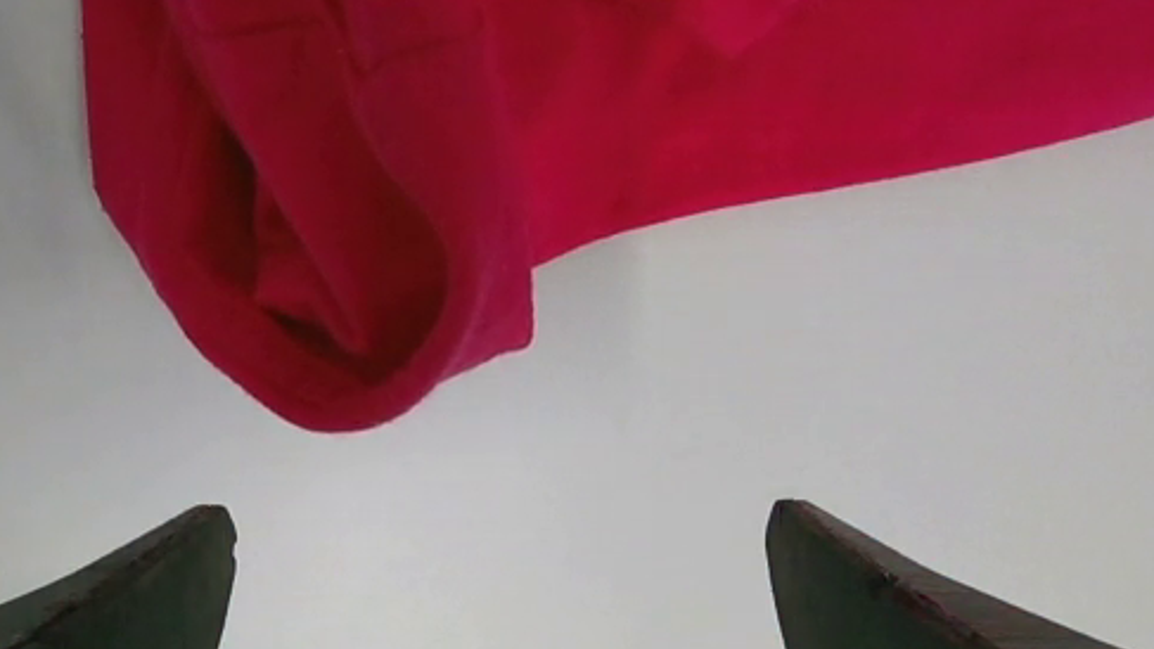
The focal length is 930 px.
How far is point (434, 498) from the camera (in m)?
0.23
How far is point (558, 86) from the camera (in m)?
0.17
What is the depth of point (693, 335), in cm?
22.7
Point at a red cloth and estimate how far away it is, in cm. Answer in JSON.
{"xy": [396, 67], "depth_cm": 11.7}
